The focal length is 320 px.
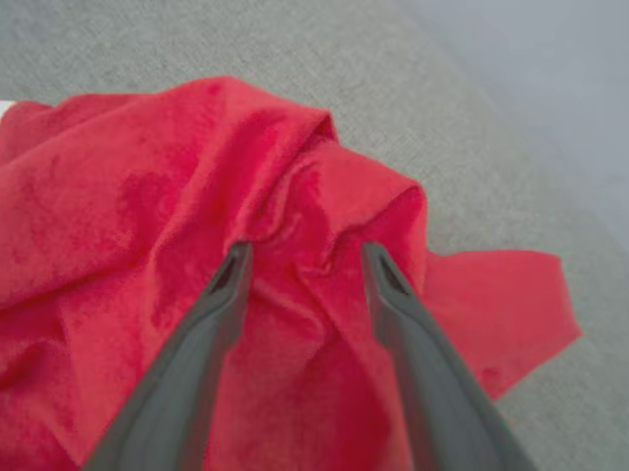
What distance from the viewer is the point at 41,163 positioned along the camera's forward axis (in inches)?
3.99

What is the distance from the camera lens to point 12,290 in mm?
96

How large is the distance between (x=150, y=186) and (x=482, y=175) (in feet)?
0.574

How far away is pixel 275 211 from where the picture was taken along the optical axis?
0.106m

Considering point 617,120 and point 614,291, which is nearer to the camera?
point 614,291

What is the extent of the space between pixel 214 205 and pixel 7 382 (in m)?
0.092

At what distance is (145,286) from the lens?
10.2cm

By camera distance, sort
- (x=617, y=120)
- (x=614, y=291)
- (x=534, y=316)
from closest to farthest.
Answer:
(x=534, y=316) → (x=614, y=291) → (x=617, y=120)

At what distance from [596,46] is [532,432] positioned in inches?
12.65

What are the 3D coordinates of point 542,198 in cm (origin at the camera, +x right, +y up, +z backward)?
(13.9, 2.3, -19.7)

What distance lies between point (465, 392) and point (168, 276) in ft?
0.294

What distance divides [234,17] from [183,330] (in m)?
0.176

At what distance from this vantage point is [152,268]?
0.102 m

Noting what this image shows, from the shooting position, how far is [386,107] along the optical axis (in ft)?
0.599

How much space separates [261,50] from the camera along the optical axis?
0.560ft

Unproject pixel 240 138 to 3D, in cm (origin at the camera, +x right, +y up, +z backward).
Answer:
(-2.4, 3.1, -10.1)

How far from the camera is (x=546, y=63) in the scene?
0.312 m

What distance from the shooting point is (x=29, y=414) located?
9.9 centimetres

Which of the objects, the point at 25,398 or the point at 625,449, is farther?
the point at 625,449

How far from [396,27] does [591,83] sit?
225mm

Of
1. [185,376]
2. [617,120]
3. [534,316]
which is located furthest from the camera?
[617,120]

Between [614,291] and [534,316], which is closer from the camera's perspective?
[534,316]

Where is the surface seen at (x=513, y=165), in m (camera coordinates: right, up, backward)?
(0.122, 0.044, -0.199)
